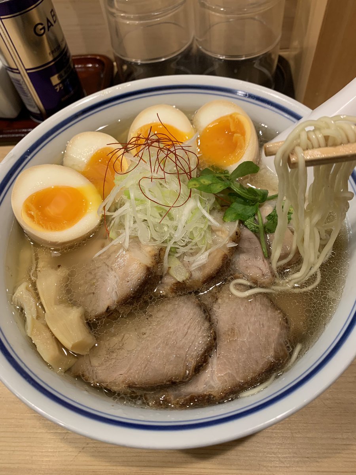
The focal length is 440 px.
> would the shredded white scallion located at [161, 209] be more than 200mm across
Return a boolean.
False
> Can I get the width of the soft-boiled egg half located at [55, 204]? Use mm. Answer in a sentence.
From the image, the width of the soft-boiled egg half located at [55, 204] is estimated at 56mm.
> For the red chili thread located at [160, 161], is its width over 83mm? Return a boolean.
False
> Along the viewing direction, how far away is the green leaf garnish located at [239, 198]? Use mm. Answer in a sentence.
The depth at the green leaf garnish located at [239, 198] is 262mm.
